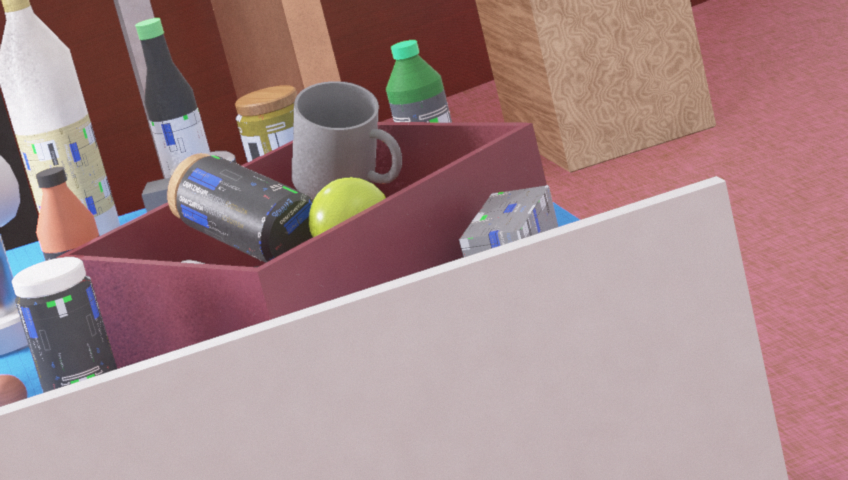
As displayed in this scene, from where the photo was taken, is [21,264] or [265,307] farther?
[21,264]

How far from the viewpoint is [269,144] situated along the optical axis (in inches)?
114.26

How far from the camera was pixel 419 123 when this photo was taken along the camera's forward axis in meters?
2.561

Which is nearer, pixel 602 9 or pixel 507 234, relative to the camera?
pixel 507 234

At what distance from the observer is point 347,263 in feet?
7.458

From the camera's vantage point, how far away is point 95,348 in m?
2.248

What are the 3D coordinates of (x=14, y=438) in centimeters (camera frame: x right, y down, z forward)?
(-33.3, 16.1, 195.3)

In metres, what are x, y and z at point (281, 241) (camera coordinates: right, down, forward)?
(-0.139, 0.001, 2.353)

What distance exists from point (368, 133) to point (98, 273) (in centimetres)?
32.9

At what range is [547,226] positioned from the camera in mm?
2345

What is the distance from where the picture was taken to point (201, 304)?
2267 millimetres

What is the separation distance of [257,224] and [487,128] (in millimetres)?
289

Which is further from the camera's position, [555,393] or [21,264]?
[21,264]

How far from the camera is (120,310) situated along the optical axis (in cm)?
236.0

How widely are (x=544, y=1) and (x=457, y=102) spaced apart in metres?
0.897

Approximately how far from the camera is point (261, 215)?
2.340m

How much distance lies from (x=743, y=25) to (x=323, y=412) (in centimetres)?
379.4
